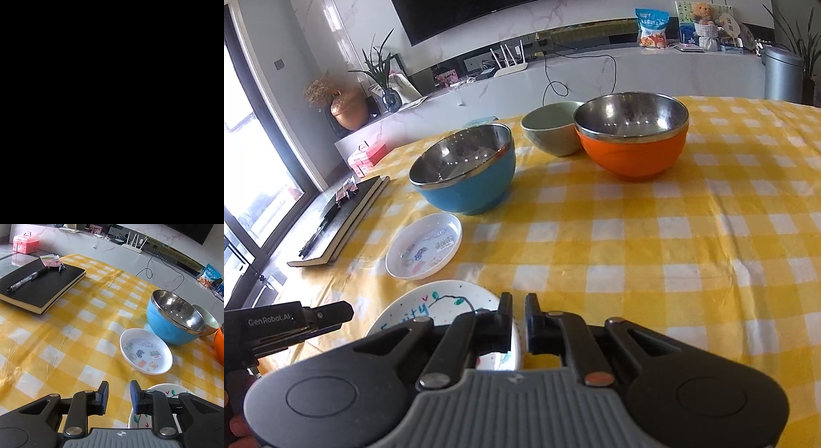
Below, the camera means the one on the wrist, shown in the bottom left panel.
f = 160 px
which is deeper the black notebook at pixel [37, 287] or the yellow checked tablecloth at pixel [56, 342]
the black notebook
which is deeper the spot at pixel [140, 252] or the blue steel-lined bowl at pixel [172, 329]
the spot at pixel [140, 252]
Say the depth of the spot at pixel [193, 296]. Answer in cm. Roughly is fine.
approximately 138 centimetres
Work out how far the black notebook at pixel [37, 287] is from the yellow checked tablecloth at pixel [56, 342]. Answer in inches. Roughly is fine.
approximately 5 inches
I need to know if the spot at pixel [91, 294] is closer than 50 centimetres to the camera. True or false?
true
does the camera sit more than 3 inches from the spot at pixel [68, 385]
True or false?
true
